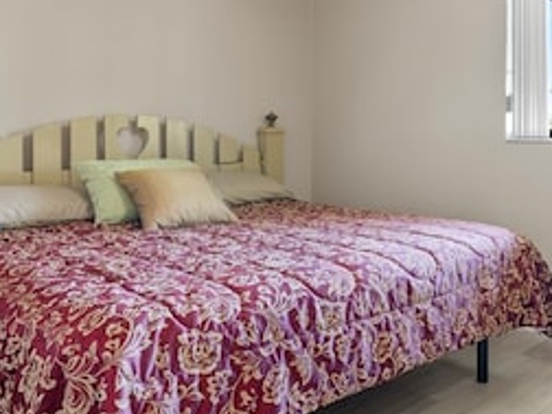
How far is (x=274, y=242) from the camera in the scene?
7.94 ft

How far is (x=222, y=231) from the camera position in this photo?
2.76m

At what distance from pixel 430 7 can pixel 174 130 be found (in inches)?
66.8

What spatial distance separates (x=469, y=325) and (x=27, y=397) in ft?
4.71

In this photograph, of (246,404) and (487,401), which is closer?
(246,404)

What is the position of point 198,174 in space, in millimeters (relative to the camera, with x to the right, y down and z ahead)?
(-366, -181, 3239)

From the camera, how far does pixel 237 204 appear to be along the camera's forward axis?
353cm

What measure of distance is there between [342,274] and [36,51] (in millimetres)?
2199

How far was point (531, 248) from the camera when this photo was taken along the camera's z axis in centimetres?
255

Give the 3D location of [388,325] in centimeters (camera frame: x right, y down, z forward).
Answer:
(38, 38, 197)

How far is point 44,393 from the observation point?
1.56 meters

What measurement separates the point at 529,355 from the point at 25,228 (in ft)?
7.71

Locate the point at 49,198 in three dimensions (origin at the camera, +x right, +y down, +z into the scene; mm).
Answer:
(-983, -59, 3023)

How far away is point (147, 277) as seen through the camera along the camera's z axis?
6.31 ft

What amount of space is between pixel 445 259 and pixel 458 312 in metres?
0.20

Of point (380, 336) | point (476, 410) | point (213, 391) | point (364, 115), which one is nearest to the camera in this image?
point (213, 391)

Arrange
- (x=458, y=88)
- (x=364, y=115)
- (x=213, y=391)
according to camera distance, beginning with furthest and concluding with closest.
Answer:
(x=364, y=115) > (x=458, y=88) > (x=213, y=391)

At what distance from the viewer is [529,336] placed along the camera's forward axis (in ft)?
10.1

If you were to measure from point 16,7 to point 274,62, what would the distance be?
1569mm

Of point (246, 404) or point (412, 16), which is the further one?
point (412, 16)

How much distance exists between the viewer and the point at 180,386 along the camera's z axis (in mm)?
1554

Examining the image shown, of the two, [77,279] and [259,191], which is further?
[259,191]

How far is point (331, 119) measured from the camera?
424 cm
